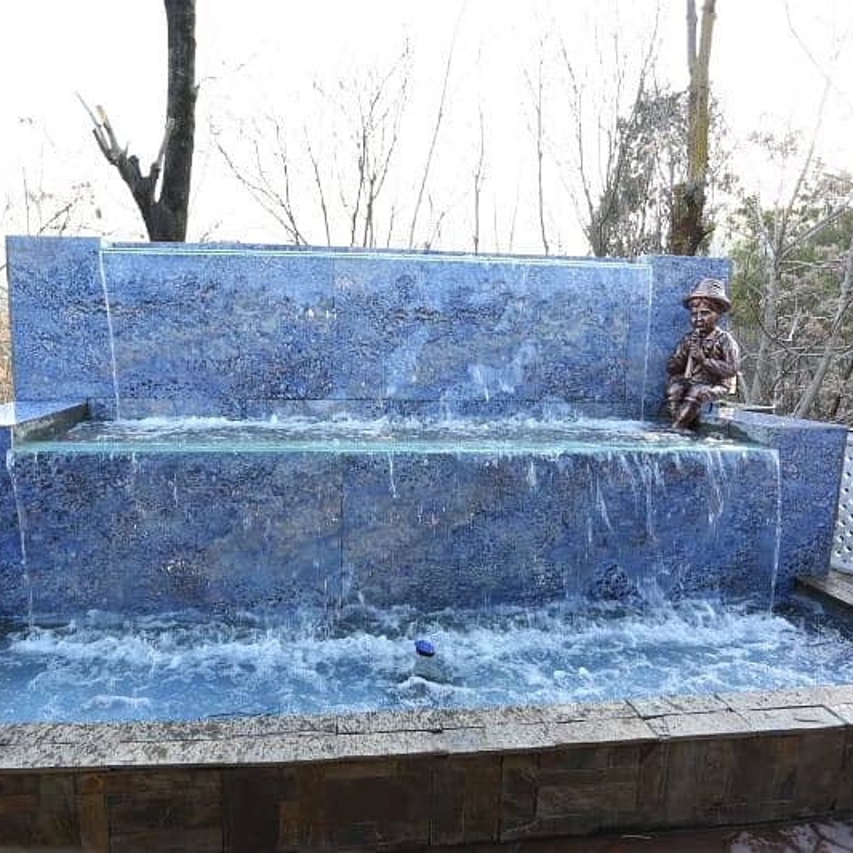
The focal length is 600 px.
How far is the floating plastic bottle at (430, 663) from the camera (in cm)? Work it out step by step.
Edge pixels: (430, 640), (430, 681)
Actual size ≈ 17.9 cm
Size in pixels = 681 − 640 = 41 px
Distance from the camera = focal length × actual size / size in pixels = 600 × 17.9 / 41 = 262.0 cm
